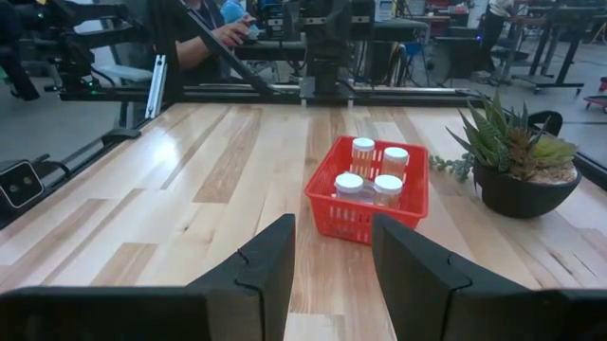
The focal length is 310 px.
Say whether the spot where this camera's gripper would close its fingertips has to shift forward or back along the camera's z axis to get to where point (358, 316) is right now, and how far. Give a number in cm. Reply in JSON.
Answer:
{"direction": "forward", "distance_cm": 13.1}

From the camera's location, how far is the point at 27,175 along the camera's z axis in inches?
14.08

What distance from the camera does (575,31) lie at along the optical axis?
3.388 meters

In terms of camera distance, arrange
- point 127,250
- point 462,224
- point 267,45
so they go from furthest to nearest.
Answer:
point 267,45
point 462,224
point 127,250

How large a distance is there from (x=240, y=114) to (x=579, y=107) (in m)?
3.976

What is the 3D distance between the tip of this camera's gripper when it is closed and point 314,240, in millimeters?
215

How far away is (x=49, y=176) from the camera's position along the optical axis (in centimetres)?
39.8

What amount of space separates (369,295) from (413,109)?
0.558 metres

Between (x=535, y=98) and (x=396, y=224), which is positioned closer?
(x=396, y=224)

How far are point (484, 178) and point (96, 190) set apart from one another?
48.5 cm

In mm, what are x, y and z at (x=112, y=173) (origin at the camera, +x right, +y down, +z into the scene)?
(-277, 3, 441)

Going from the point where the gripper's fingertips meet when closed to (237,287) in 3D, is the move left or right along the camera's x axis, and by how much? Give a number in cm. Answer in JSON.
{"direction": "left", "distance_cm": 2.3}

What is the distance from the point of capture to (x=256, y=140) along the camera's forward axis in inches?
21.53

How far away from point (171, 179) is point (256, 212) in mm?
151

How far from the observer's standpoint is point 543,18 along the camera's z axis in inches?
127.49

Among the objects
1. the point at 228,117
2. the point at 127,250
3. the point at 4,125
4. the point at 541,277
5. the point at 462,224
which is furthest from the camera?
the point at 4,125

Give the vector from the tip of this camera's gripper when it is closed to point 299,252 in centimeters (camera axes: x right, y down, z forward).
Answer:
(-1.6, 6.1, 19.3)

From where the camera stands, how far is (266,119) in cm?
64.2

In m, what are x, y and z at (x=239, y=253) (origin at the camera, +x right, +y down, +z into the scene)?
(-0.016, 0.020, 0.074)

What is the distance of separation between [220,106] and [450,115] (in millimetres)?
522

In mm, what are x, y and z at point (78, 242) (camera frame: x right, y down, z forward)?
(-233, 72, 314)

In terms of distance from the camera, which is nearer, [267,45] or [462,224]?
[462,224]

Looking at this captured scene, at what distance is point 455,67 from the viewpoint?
3.497 m

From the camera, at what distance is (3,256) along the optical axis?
0.971 ft

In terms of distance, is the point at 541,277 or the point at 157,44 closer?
the point at 541,277

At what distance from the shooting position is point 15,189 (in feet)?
1.130

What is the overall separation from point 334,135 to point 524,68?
432.5 centimetres
